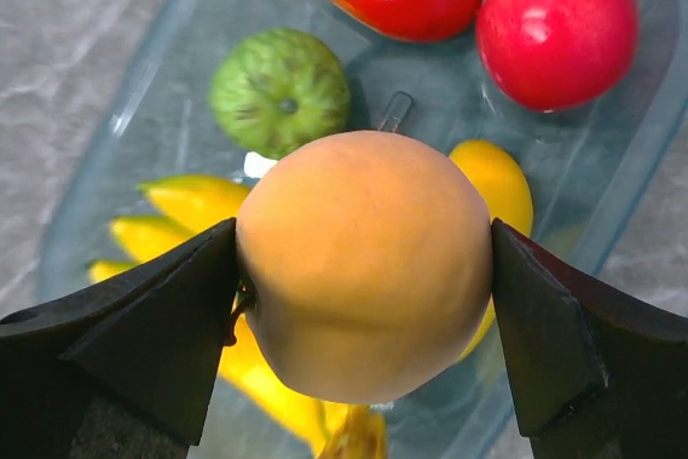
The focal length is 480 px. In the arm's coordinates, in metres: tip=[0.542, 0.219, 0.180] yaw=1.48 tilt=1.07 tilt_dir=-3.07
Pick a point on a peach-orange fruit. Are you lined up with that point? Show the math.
Peach-orange fruit: pixel (365, 262)
Going straight down, the gripper lands at: (364, 233)
Offset right in the image ≈ 0.013 m
Offset up in the image ≈ -0.008 m
Image right, in the arm's axes = (cos(yaw), sin(yaw)) = (cos(1.48), sin(1.48)) = (0.091, 0.996)
Image up, in the arm's axes = (-sin(yaw), cos(yaw)) = (-0.996, 0.091)
Move = offset right × image right + offset up × image up = 0.013 × (0.091, 0.996) + (-0.008) × (-0.996, 0.091) = (0.009, 0.012) m
Target = tip + move = (0.542, 0.219) + (0.009, 0.012) = (0.551, 0.231) m
Length of the move = √(0.009² + 0.012²) = 0.015 m
Lined up (within 0.02 m)? 0.015 < 0.02, so yes
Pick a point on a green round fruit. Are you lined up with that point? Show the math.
Green round fruit: pixel (278, 91)
Going straight down, the gripper lands at: (364, 233)
Offset right in the image ≈ -0.071 m
Offset up in the image ≈ 0.079 m
Image right, in the arm's axes = (cos(yaw), sin(yaw)) = (cos(1.48), sin(1.48)) = (0.091, 0.996)
Image up, in the arm's axes = (-sin(yaw), cos(yaw)) = (-0.996, 0.091)
Move = offset right × image right + offset up × image up = -0.071 × (0.091, 0.996) + 0.079 × (-0.996, 0.091) = (-0.085, -0.064) m
Target = tip + move = (0.542, 0.219) + (-0.085, -0.064) = (0.457, 0.155) m
Length of the move = √((-0.085)² + (-0.064)²) = 0.106 m
Lined up (within 0.02 m)? 0.106 ≥ 0.02, so no
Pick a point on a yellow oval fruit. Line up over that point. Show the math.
Yellow oval fruit: pixel (502, 183)
Going straight down, the gripper lands at: (364, 233)
Offset right in the image ≈ 0.038 m
Offset up in the image ≈ 0.031 m
Image right, in the arm's axes = (cos(yaw), sin(yaw)) = (cos(1.48), sin(1.48)) = (0.091, 0.996)
Image up, in the arm's axes = (-sin(yaw), cos(yaw)) = (-0.996, 0.091)
Move = offset right × image right + offset up × image up = 0.038 × (0.091, 0.996) + 0.031 × (-0.996, 0.091) = (-0.027, 0.041) m
Target = tip + move = (0.542, 0.219) + (-0.027, 0.041) = (0.515, 0.260) m
Length of the move = √((-0.027)² + 0.041²) = 0.049 m
Lined up before moving (within 0.02 m)? 0.049 ≥ 0.02, so no
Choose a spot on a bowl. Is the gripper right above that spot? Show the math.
Bowl: pixel (676, 116)
Going straight down, the gripper lands at: (364, 233)
Offset right in the image ≈ 0.114 m
Offset up in the image ≈ 0.054 m
Image right, in the arm's axes = (cos(yaw), sin(yaw)) = (cos(1.48), sin(1.48)) = (0.091, 0.996)
Image up, in the arm's axes = (-sin(yaw), cos(yaw)) = (-0.996, 0.091)
Move = offset right × image right + offset up × image up = 0.114 × (0.091, 0.996) + 0.054 × (-0.996, 0.091) = (-0.043, 0.118) m
Target = tip + move = (0.542, 0.219) + (-0.043, 0.118) = (0.499, 0.337) m
Length of the move = √((-0.043)² + 0.118²) = 0.126 m
Lined up (within 0.02 m)? 0.126 ≥ 0.02, so no
